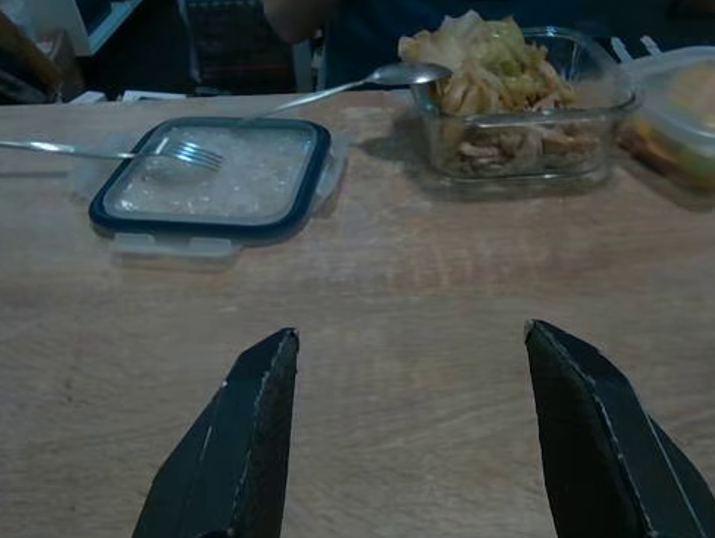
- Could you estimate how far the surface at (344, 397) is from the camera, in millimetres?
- around 279mm
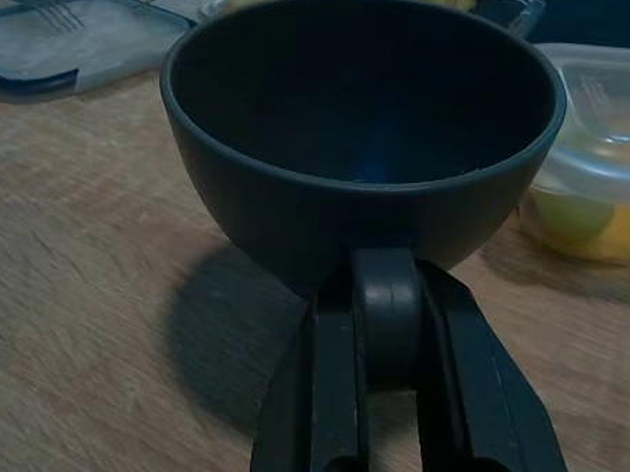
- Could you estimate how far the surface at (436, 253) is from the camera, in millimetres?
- around 116mm
